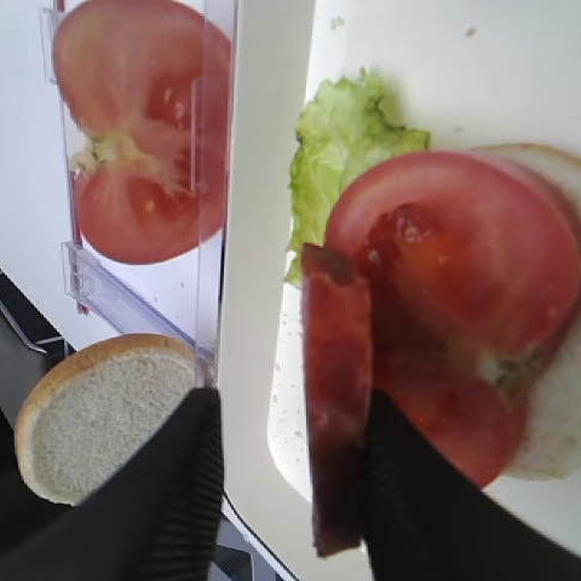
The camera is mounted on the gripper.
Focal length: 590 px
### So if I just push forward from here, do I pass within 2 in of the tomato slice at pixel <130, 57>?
no

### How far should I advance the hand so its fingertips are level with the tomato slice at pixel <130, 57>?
4.1 in

